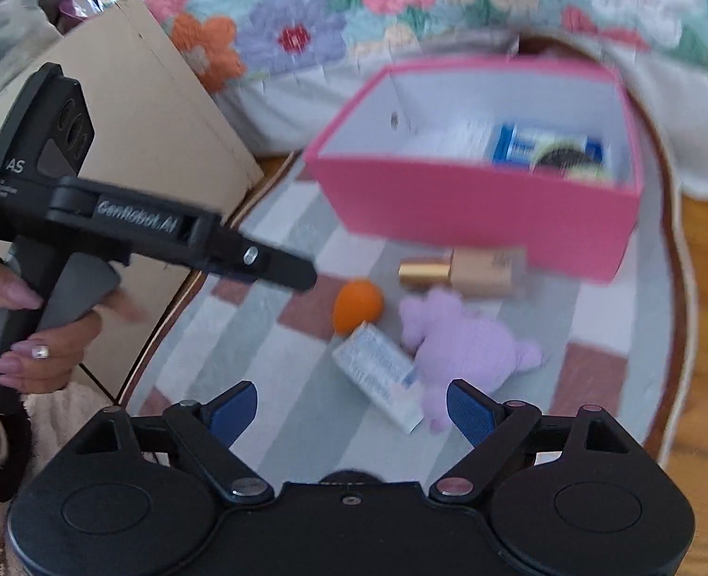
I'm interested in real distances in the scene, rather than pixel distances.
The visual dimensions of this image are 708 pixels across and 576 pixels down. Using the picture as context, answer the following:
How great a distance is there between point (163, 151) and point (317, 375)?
0.363 m

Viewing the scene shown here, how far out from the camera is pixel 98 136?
0.314 meters

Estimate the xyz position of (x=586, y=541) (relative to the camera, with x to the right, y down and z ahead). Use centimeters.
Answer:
(3.7, 3.9, 3.4)

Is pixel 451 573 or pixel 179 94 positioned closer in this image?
pixel 451 573

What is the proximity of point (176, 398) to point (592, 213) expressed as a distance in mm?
439

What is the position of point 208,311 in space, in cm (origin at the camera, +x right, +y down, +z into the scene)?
(-18.4, 2.8, 41.3)

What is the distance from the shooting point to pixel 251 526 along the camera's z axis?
0.149 feet

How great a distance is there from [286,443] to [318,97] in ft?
1.561

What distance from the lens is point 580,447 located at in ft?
0.201

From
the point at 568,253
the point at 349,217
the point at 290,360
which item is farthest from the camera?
the point at 349,217

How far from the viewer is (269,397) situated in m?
0.310

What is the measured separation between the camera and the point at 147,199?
0.385 feet

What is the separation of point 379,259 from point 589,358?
22.2 cm

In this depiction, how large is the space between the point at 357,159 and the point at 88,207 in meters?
0.216

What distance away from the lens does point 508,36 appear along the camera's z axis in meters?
0.329

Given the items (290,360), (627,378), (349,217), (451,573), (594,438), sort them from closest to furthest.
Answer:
(451,573)
(594,438)
(627,378)
(290,360)
(349,217)

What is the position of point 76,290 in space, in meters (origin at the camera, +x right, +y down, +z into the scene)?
(-0.146, -0.001, 0.141)

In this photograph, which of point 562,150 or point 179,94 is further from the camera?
point 179,94

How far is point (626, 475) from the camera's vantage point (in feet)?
0.155

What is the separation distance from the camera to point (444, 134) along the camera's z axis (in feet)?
1.426

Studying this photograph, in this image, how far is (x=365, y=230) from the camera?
1.226ft

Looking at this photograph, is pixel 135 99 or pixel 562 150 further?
pixel 135 99

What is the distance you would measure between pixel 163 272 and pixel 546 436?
1.601ft
